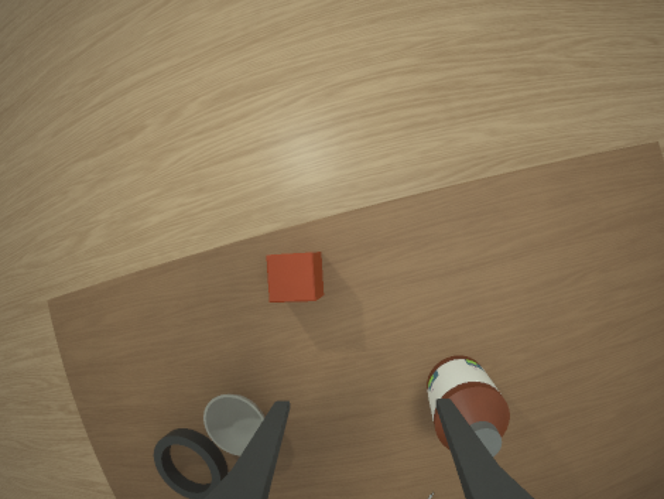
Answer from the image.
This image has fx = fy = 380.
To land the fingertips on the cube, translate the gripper 2.4 inches left, 0.2 inches up and 8.0 inches forward.
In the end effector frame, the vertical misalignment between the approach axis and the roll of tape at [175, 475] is 11.1 inches down.
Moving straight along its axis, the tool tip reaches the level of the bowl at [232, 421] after 8.7 inches.
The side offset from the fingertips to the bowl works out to 5.9 inches left.
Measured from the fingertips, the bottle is 6.4 inches away.
